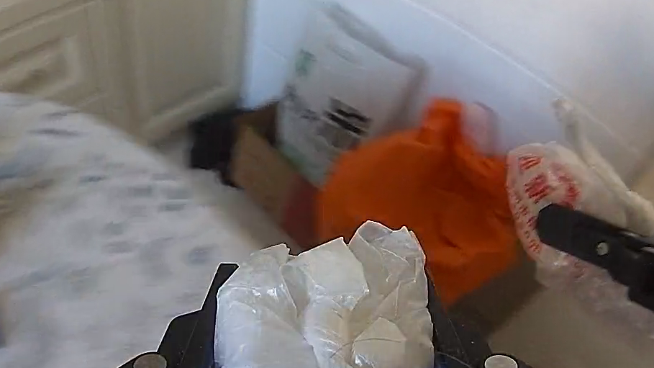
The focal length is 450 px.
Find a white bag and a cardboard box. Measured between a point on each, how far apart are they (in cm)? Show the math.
White bag: at (350, 86), depth ≈ 77.0 cm
Cardboard box: at (270, 180), depth ≈ 98.3 cm
Difference across the image ≈ 23.5 cm
Depth difference = 98.3 − 77.0 = 21.3 cm
Total distance = √(difference across the image² + depth difference²) = √(23.5² + 21.3²) = 31.7 cm
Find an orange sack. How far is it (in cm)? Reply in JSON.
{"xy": [426, 180], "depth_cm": 70.8}
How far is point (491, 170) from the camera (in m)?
0.694
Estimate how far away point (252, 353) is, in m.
0.080
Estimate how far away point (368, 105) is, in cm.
77.4
